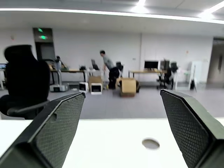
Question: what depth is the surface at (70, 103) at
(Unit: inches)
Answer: 3.0

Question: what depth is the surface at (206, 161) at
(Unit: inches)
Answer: 2.0

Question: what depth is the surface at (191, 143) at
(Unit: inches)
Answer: 2.4

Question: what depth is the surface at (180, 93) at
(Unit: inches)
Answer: 3.0

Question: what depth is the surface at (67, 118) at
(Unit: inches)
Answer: 2.8

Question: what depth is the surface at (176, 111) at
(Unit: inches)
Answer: 2.9

